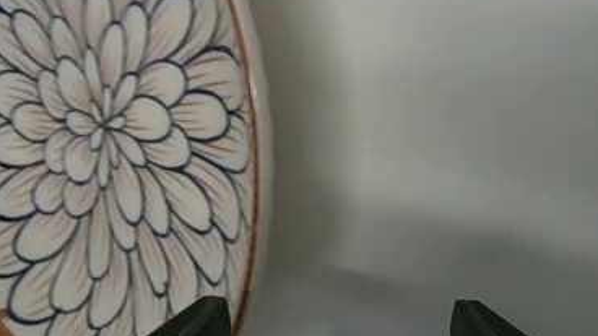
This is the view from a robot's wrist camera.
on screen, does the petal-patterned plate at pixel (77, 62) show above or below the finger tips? In the photo, the petal-patterned plate at pixel (77, 62) is above the finger tips.
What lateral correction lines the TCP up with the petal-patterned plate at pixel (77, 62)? My estimate is 8.9 centimetres left.
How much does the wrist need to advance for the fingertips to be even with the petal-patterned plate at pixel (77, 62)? Approximately 10.5 centimetres.
